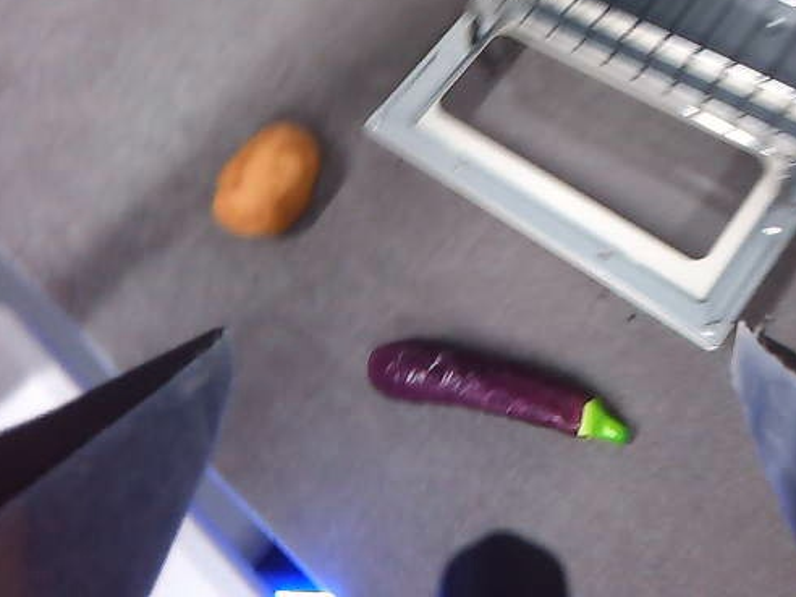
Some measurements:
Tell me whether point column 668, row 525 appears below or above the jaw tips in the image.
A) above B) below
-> B)
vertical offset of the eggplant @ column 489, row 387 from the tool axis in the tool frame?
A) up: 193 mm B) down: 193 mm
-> B)
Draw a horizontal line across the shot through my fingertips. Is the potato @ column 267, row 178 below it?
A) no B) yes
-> A)
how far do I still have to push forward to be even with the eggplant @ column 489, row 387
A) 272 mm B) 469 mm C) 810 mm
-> A)
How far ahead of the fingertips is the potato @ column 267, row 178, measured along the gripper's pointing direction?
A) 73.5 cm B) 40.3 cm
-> B)
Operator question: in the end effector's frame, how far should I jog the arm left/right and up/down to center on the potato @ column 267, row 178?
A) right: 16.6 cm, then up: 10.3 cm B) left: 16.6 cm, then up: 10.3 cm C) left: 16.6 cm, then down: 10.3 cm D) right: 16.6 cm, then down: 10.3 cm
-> C)
